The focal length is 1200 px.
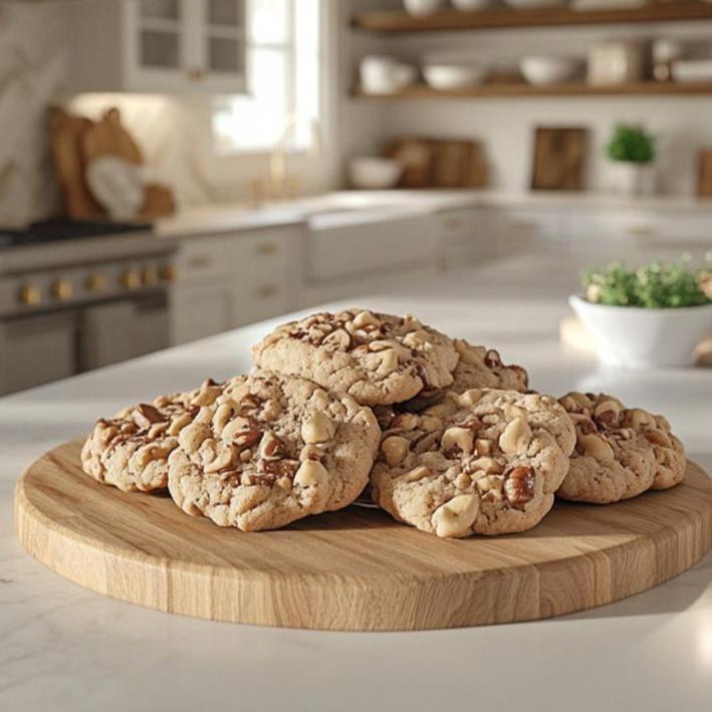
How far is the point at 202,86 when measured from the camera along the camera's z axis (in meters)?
4.70

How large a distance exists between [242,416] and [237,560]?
0.48 ft

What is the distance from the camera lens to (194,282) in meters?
4.19

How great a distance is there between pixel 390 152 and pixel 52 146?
100 inches

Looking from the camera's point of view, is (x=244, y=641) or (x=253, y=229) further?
(x=253, y=229)

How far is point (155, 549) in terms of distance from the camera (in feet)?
2.92

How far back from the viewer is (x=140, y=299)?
3852 mm

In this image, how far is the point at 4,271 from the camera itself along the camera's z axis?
3311 mm

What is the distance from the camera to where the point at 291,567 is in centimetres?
86

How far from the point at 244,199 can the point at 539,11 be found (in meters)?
1.68

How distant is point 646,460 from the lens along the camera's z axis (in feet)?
3.31

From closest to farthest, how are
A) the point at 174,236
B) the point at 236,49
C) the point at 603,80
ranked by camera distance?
1. the point at 174,236
2. the point at 236,49
3. the point at 603,80

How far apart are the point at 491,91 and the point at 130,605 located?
542cm

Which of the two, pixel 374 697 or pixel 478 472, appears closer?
pixel 374 697

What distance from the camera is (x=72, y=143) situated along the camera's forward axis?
4.48 metres

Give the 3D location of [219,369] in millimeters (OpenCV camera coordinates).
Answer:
(-198, 19, 1742)

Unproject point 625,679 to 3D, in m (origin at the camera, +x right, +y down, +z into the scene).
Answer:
(0.17, 0.21, 0.76)

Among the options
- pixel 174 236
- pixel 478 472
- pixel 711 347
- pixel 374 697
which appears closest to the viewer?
pixel 374 697

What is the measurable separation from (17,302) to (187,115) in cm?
201

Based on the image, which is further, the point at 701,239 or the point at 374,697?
the point at 701,239

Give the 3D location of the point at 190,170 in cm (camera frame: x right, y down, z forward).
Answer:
(-73, -81, 525)

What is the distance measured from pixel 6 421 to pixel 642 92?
15.9 feet

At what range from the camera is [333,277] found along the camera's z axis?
5.03m
